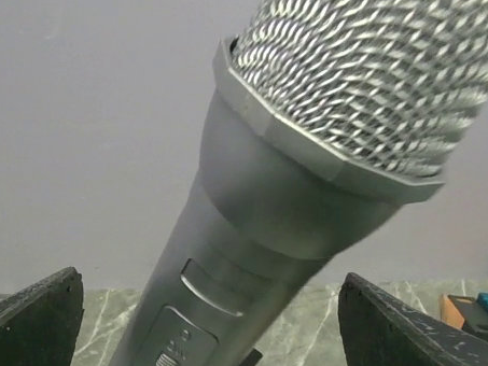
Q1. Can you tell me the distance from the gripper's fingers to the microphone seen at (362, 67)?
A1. Close to 94 millimetres.

